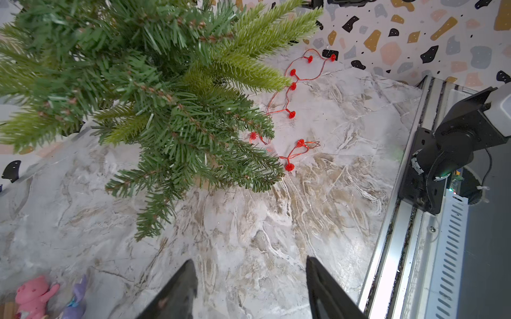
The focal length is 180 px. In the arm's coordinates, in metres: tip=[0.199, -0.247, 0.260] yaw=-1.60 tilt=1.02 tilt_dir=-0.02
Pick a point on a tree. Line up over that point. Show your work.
Tree: pixel (138, 83)
Where the gripper would land: (254, 278)
Error right in the image ≈ -0.086 m
Error up in the image ≈ 0.115 m
Image right, in the arm's axes = (cos(yaw), sin(yaw)) = (cos(-1.60), sin(-1.60)) = (-0.029, -1.000)
Image up, in the arm's axes = (-sin(yaw), cos(yaw)) = (1.000, -0.029)
Move = error right × image right + error up × image up = -0.086 × (-0.029, -1.000) + 0.115 × (1.000, -0.029) = (0.117, 0.083) m
Target = tip + move = (0.199, -0.247) + (0.117, 0.083) = (0.316, -0.164) m
Distance to move = √(0.117² + 0.083²) = 0.143 m
Lined up before the move (within 0.02 m)? 0.143 ≥ 0.02, so no
